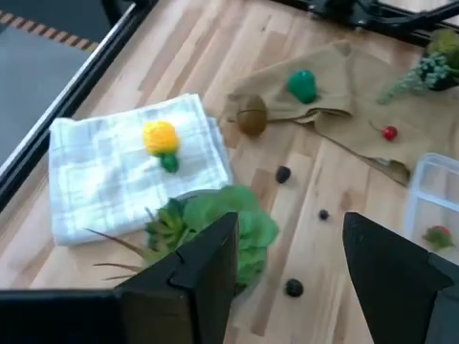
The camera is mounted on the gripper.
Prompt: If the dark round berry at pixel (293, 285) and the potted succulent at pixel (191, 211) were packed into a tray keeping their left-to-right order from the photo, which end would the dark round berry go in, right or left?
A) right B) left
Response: A

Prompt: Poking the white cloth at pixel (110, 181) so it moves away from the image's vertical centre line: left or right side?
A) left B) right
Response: B

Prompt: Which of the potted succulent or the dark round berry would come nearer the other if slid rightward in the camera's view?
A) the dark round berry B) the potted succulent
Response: B

